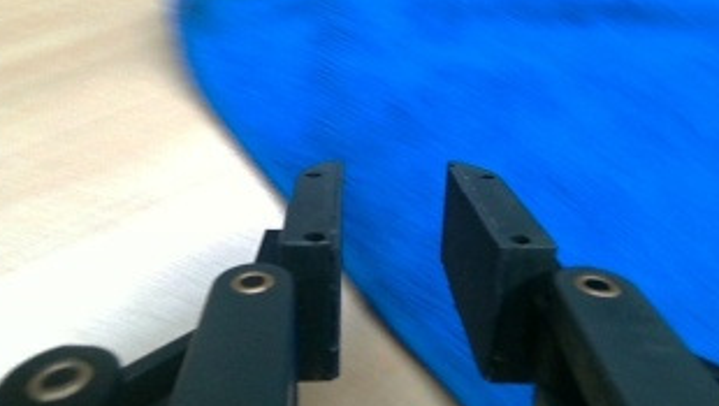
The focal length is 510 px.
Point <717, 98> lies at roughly 21.4cm from the camera.
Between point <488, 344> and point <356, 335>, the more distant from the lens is point <356, 335>.
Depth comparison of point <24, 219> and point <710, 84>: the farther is point <710, 84>.
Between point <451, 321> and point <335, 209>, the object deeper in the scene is point <451, 321>.
